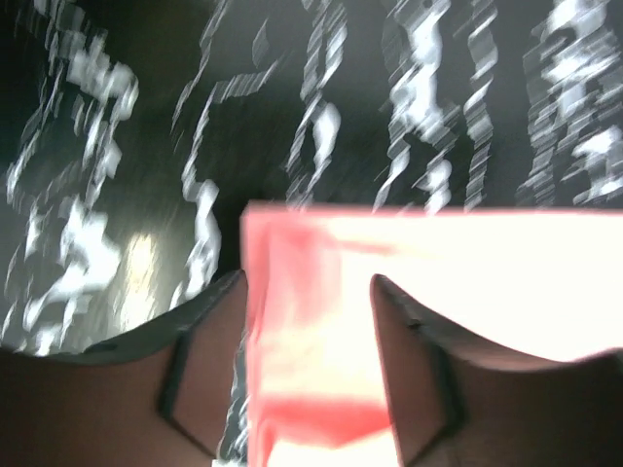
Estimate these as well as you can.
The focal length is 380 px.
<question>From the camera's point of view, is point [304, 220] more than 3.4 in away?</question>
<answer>yep</answer>
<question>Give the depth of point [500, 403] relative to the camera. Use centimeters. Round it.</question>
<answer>5 cm</answer>
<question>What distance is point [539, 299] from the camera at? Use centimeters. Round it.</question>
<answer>23 cm</answer>
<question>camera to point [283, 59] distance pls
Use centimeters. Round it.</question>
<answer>19 cm</answer>
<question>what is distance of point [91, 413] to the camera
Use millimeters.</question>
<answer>54 mm</answer>
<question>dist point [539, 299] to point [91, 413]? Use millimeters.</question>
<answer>250 mm</answer>
